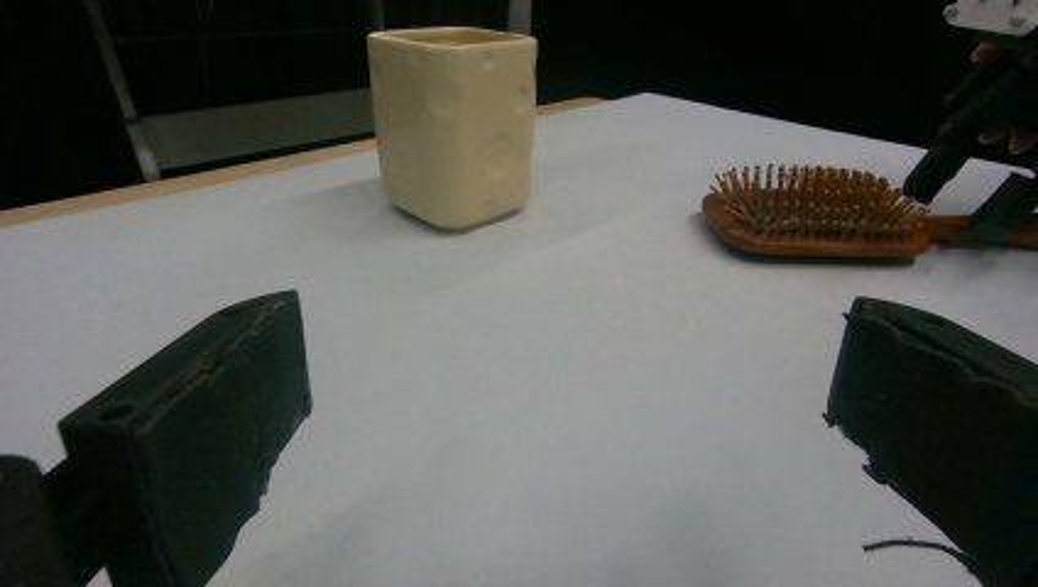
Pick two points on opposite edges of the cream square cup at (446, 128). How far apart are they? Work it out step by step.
Physical span ≈ 9.8 cm
Edges: (375, 128), (532, 128)
Span in pixels = 532 - 375 = 157 px
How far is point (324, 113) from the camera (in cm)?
172.7
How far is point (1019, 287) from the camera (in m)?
0.302
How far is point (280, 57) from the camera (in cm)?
158.6
